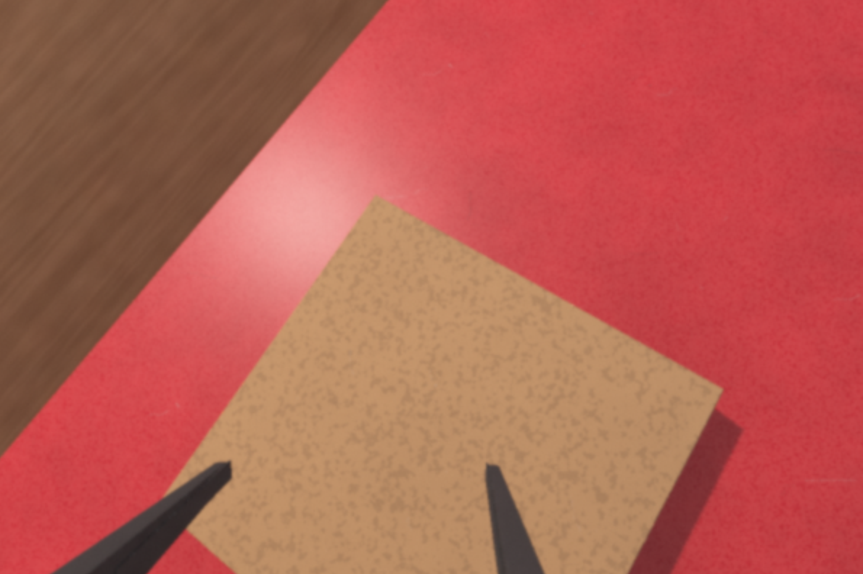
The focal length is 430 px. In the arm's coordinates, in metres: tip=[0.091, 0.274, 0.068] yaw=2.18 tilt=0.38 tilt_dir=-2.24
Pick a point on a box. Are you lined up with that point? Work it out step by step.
Box: at (412, 444)
Where the gripper would land: (425, 440)
Error right in the picture ≈ -0.007 m
Error up in the picture ≈ -0.001 m
Picture right, in the arm's axes = (cos(yaw), sin(yaw)) = (cos(2.18), sin(2.18)) = (-0.572, 0.820)
Picture up, in the arm's axes = (-sin(yaw), cos(yaw)) = (-0.820, -0.572)
Move = error right × picture right + error up × picture up = -0.007 × (-0.572, 0.820) + (-0.001) × (-0.820, -0.572) = (0.005, -0.005) m
Goal = tip + move = (0.091, 0.274) + (0.005, -0.005) = (0.096, 0.269) m
Length of the move = √(0.005² + (-0.005)²) = 0.007 m
Lined up (within 0.02 m)? 0.007 < 0.02, so yes
